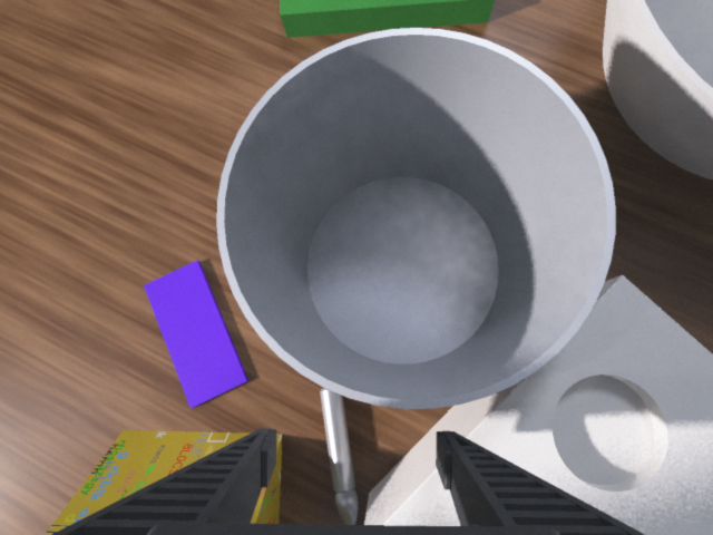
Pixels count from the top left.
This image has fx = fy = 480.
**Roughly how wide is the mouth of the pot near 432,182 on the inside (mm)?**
106

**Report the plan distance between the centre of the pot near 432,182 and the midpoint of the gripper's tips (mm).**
70

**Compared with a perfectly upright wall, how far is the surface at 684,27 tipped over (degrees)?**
90

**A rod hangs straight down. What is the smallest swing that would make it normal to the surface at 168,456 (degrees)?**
58

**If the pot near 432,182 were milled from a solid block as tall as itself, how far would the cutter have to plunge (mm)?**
94

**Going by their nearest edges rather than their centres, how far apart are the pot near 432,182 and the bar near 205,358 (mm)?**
40

